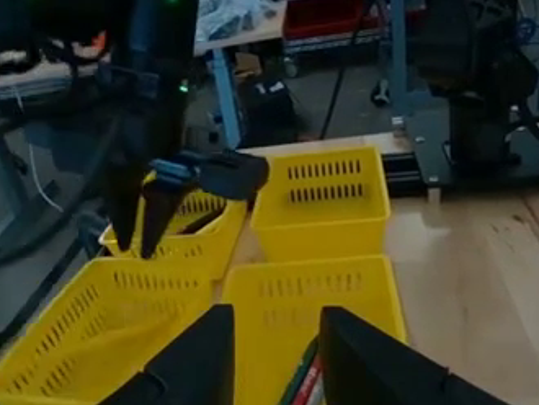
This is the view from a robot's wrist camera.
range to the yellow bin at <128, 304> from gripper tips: 13.3 in
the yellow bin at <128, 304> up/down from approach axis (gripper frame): down 5.5 in
